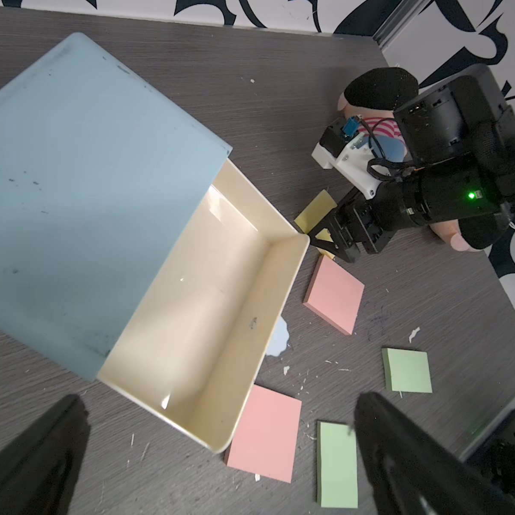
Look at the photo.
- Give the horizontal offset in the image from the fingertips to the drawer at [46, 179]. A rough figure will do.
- 9cm left
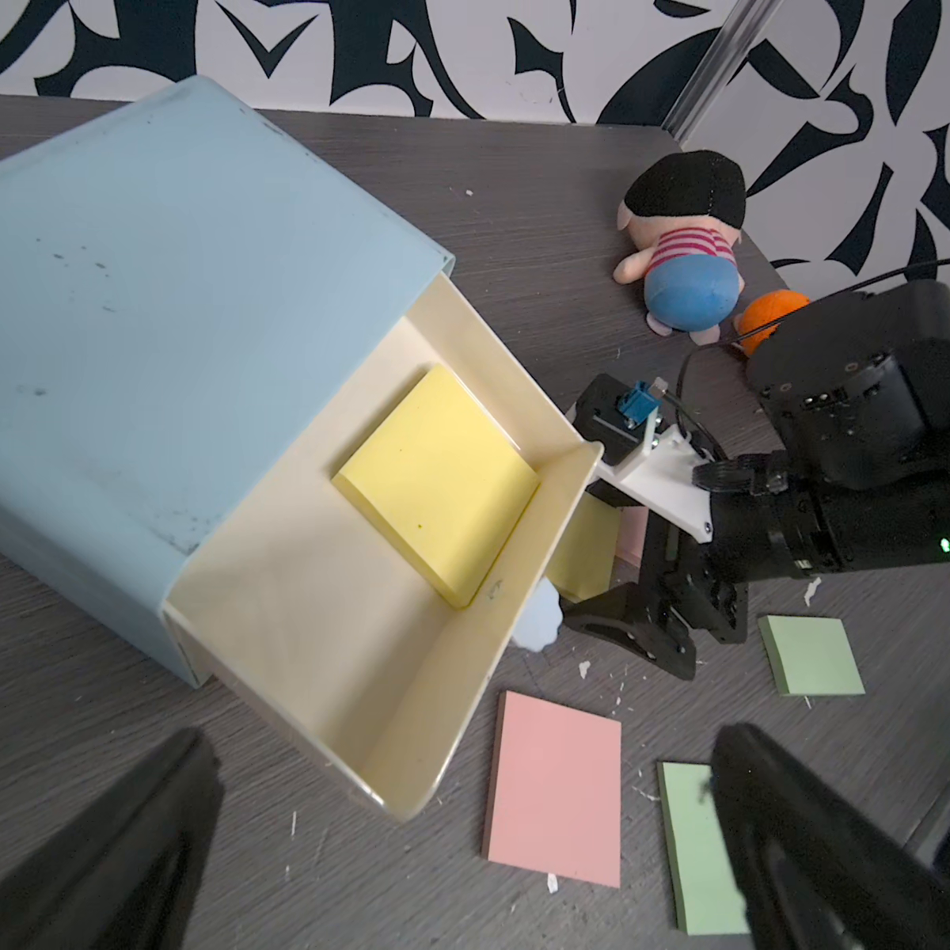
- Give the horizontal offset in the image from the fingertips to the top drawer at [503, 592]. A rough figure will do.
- 2cm right
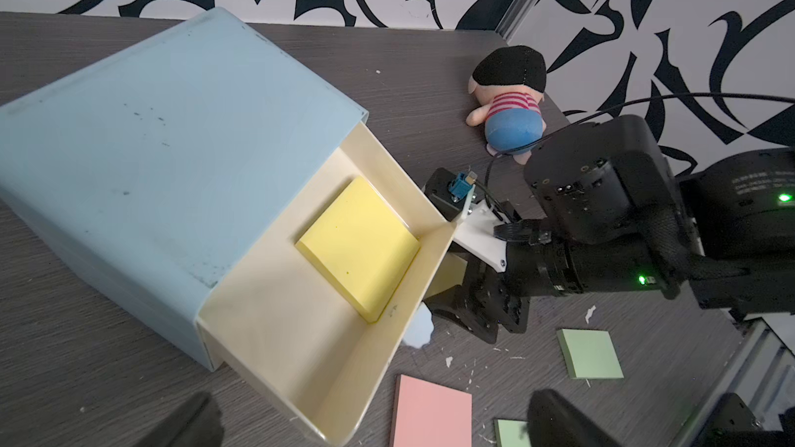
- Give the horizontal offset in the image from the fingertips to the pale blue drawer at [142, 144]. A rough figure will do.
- 11cm left
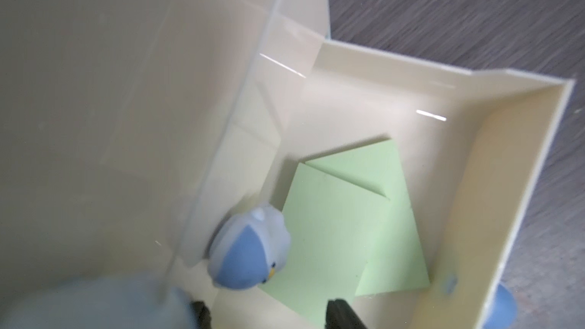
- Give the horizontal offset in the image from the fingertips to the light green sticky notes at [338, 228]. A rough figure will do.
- 4cm right
